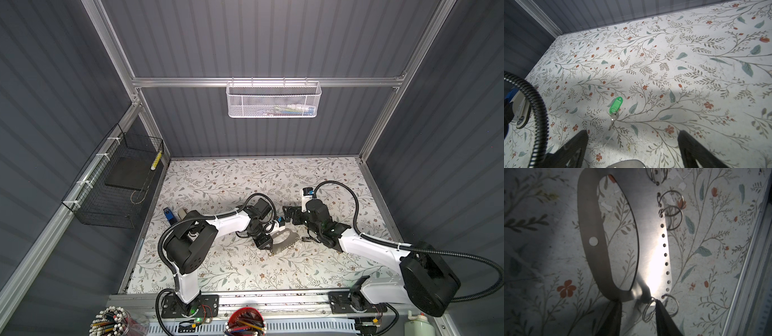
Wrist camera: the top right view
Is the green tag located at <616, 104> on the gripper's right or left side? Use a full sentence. For alignment with the green tag located at <616, 104>, the direction of travel is left.
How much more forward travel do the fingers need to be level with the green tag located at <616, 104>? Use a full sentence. The along-axis distance from the fingertips to the green tag located at <616, 104> works out to 5.4 inches.
